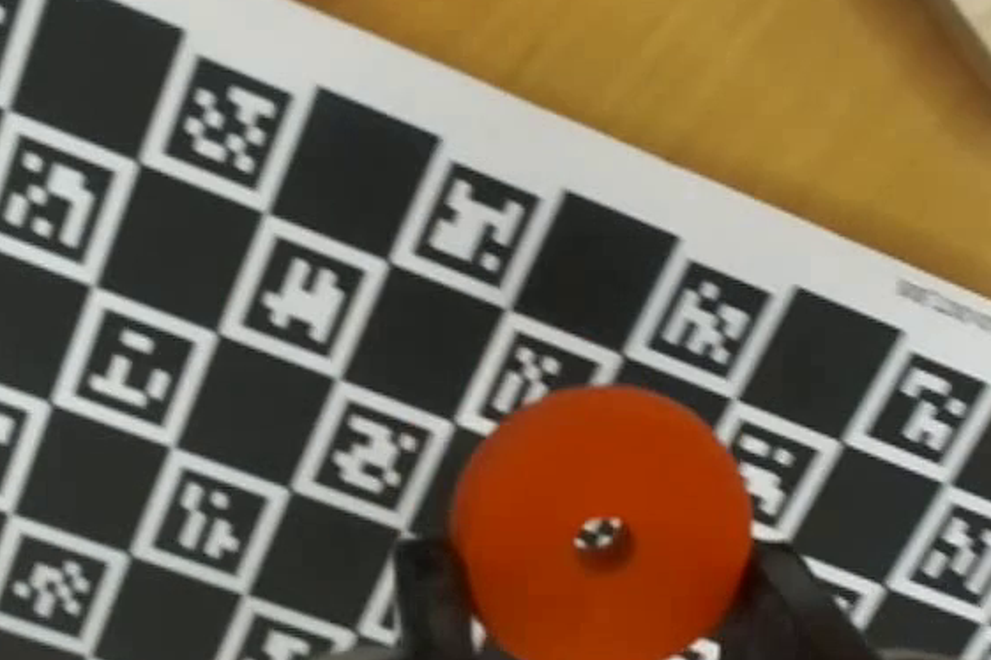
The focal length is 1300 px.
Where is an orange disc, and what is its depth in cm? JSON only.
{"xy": [597, 595], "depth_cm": 15.8}
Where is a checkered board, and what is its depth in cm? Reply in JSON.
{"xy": [173, 265], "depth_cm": 19.5}
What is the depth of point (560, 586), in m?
0.158
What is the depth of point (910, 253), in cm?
20.6
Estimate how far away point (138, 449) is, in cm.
20.4
